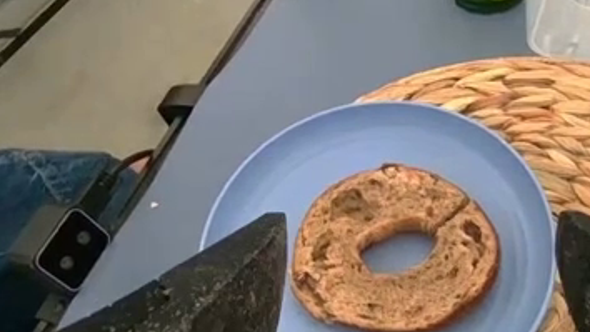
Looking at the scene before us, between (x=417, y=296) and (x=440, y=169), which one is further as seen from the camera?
(x=440, y=169)

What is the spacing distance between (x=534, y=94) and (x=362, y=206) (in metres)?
0.16

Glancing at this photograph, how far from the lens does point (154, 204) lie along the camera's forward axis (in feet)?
1.33

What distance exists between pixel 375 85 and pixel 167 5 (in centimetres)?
181.4

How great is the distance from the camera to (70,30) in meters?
2.10

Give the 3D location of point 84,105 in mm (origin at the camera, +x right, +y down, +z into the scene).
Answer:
(-653, -191, 1780)

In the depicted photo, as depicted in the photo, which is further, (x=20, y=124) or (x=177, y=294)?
(x=20, y=124)

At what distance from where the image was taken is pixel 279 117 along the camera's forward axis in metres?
0.43

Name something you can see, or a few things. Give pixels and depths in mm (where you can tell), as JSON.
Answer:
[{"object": "brown ring-shaped bread", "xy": [395, 251]}, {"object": "plate", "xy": [262, 186], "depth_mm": 347}]

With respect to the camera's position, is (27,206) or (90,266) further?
(27,206)

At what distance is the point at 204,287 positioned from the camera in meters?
0.07

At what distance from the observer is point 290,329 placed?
297 mm

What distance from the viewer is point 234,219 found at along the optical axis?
336mm

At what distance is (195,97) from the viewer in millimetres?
465

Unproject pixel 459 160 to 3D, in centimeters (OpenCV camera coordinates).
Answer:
(10.2, -0.3, 32.3)

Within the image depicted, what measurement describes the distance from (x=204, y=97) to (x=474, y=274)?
0.28 metres

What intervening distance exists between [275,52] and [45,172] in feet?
0.82

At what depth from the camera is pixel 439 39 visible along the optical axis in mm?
436
